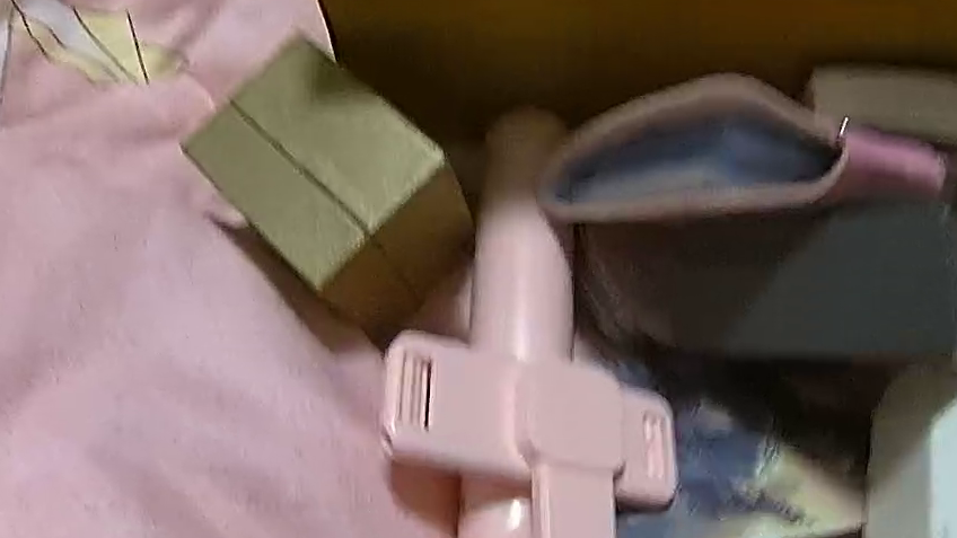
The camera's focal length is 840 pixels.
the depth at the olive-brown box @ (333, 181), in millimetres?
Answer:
It's about 180 mm away.
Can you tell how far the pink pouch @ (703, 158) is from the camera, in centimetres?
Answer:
Around 19 cm.
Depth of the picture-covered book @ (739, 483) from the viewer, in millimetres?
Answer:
Looks like 205 mm.
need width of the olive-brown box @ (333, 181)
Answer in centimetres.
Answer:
Close to 4 cm.
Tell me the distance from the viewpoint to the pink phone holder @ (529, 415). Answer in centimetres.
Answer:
It's 17 cm away.
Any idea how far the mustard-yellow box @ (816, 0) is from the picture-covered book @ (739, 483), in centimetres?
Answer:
About 12 cm apart.
